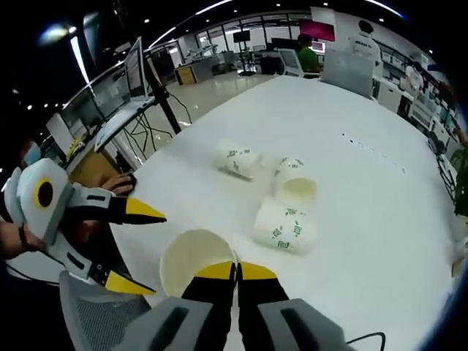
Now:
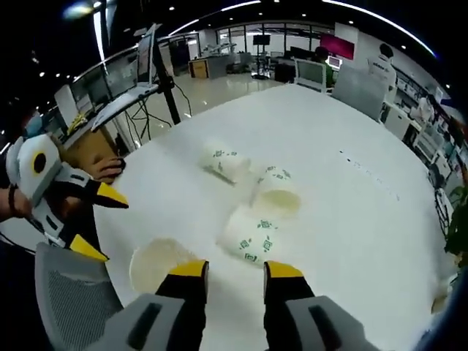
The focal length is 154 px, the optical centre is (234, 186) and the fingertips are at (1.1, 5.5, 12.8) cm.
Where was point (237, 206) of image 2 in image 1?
[261, 200]
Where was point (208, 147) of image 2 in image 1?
[220, 148]
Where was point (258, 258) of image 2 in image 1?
[290, 244]
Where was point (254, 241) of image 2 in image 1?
[285, 228]
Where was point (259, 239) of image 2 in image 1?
[289, 226]
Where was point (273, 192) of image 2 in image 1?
[292, 181]
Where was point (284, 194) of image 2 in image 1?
[302, 181]
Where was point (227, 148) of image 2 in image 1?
[239, 147]
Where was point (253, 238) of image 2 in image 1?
[283, 225]
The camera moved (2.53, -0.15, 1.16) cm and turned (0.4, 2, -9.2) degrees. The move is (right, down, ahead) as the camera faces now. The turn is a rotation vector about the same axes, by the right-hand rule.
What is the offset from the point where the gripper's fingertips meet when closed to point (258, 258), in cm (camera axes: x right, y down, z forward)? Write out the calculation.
In image 1: (290, 244)
Lens distortion: too large to triangulate
Depth: about 17.7 cm
Right of the camera: about 3.0 cm
Down from the camera: about 9.1 cm
Offset = (right, down, depth) - fingertips = (3.0, 9.1, 17.7) - (1.1, 5.5, 12.8) = (1.9, 3.6, 4.9) cm
If I closed now, would that point be between the fingertips? no
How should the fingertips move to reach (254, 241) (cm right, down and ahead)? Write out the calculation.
In image 1: (285, 228)
Lens distortion: too large to triangulate
Depth: about 17.5 cm
Right of the camera: about 2.4 cm
Down from the camera: about 6.6 cm
Offset = (right, down, depth) - fingertips = (2.4, 6.6, 17.5) - (1.1, 5.5, 12.8) = (1.3, 1.1, 4.7) cm
If I closed now, would that point be between the fingertips? no
